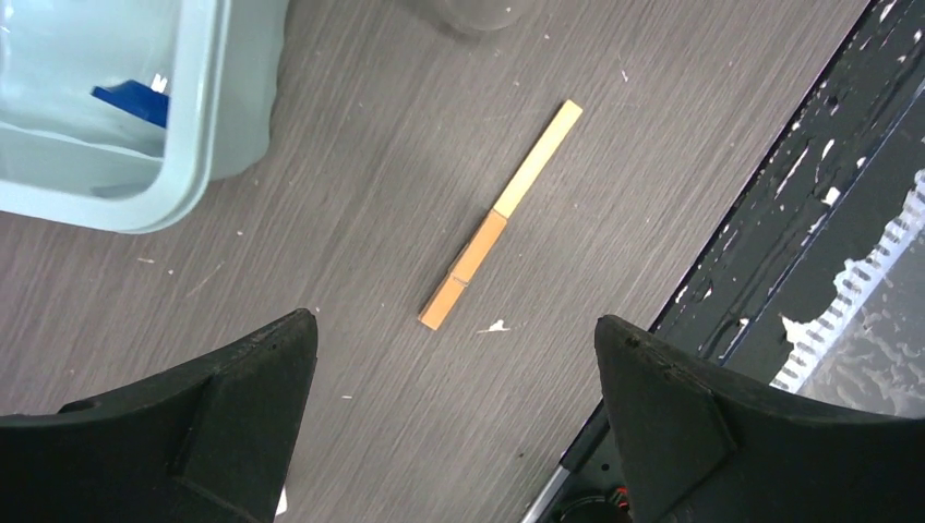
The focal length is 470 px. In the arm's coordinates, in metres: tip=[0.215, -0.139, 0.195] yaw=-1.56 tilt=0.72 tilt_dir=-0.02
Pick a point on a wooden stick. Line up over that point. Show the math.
Wooden stick: pixel (470, 258)
Where the gripper would land: (451, 250)
Gap right in the image: about 0.013 m
Gap up in the image: about -0.003 m
Image right, in the arm's axes = (cos(yaw), sin(yaw)) = (cos(-1.56), sin(-1.56)) = (0.011, -1.000)
Image up, in the arm's axes = (-sin(yaw), cos(yaw)) = (1.000, 0.011)
Move = gap right * image right + gap up * image up = 0.013 * (0.011, -1.000) + (-0.003) * (1.000, 0.011) = (-0.003, -0.013) m
Target = tip + move = (0.215, -0.139) + (-0.003, -0.013) = (0.212, -0.152) m
Length of the move = sqrt((-0.003)^2 + (-0.013)^2) = 0.013 m
Lined up before moving (within 0.02 m)? 0.013 < 0.02, so yes
